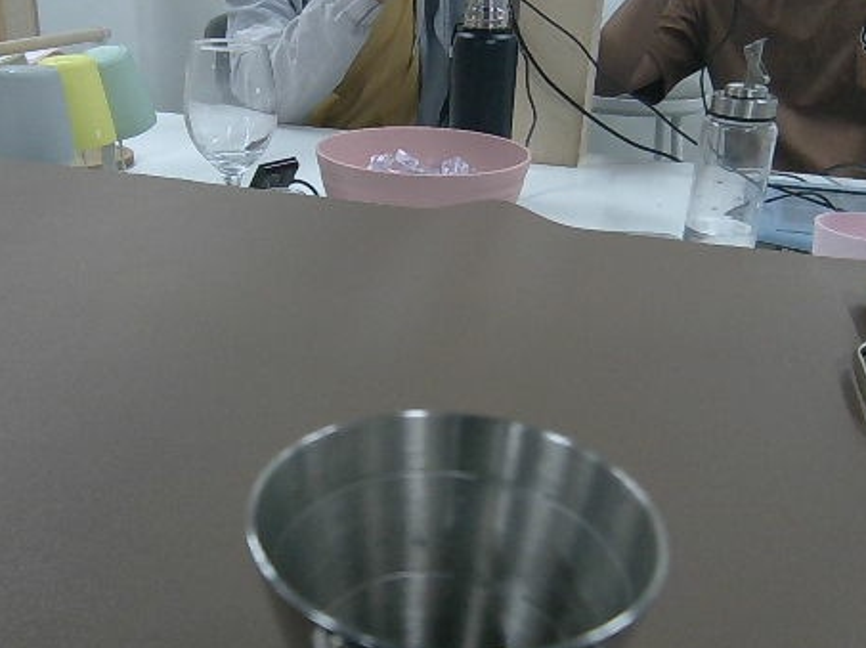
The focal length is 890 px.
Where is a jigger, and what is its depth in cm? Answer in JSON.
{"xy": [459, 562], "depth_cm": 12.4}
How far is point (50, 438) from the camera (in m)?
0.330
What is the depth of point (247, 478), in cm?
30.9
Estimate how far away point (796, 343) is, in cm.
42.1
